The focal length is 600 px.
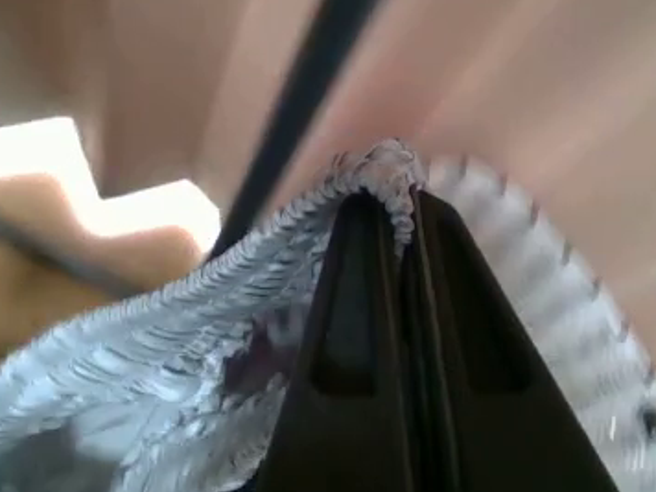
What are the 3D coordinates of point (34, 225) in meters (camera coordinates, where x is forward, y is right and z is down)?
(0.690, -0.332, -0.023)

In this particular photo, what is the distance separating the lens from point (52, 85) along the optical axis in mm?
620

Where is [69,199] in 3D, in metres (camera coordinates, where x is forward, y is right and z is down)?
(0.718, -0.305, -0.055)

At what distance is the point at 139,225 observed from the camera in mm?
738

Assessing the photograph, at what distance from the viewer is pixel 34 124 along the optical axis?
0.698m

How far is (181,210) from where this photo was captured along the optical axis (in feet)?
2.424

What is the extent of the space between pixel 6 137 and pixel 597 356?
0.670 m

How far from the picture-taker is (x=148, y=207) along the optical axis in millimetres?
740

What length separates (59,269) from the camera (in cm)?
68.6

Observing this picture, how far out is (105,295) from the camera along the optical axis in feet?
2.288

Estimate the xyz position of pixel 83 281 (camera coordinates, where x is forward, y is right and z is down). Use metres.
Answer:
(0.691, -0.276, 0.039)

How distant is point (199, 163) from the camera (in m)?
0.678

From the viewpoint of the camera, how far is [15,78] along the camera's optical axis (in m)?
0.625
